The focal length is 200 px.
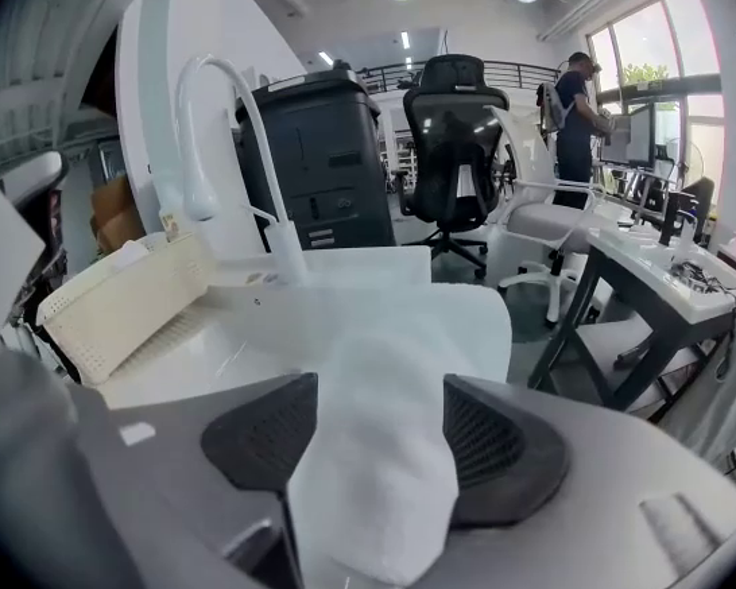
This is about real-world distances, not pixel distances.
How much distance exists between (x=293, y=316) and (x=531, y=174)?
1.035 metres

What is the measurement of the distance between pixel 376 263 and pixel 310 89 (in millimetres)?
685

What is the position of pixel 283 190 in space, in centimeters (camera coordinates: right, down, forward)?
(-33.7, -40.4, 71.0)

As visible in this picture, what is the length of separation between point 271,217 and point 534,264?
1.250 metres

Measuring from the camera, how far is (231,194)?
0.603 meters

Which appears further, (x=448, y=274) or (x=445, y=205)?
(x=448, y=274)

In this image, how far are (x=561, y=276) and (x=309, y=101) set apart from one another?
1295mm

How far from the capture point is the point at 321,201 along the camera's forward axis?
740 millimetres

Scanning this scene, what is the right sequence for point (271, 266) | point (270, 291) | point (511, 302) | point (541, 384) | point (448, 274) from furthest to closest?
1. point (448, 274)
2. point (511, 302)
3. point (541, 384)
4. point (271, 266)
5. point (270, 291)

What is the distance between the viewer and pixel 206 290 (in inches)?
16.80

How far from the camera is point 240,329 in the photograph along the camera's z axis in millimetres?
434

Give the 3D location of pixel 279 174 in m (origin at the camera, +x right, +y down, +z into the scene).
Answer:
(-0.347, -0.458, 0.674)

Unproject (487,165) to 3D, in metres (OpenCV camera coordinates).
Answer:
(0.619, -0.660, 0.834)

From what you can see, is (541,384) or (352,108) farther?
(541,384)

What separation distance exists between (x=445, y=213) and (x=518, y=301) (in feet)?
1.929

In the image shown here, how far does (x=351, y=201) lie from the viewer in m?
0.753

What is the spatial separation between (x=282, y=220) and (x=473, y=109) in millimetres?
969

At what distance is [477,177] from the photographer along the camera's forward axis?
85.0cm

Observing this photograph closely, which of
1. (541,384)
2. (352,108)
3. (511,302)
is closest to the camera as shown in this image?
(352,108)

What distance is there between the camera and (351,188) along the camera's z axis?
72.5 cm

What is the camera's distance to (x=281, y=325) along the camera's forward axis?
410 millimetres

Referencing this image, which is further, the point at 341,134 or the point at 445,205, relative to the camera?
the point at 445,205

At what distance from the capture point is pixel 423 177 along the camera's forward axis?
93.9 cm
